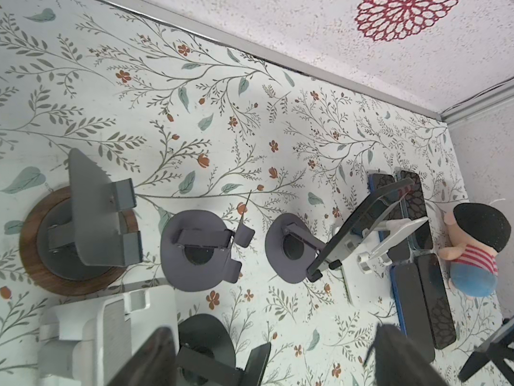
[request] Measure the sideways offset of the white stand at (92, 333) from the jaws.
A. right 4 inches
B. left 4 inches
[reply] B.
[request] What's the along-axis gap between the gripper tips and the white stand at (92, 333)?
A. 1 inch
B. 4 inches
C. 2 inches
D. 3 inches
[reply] D.
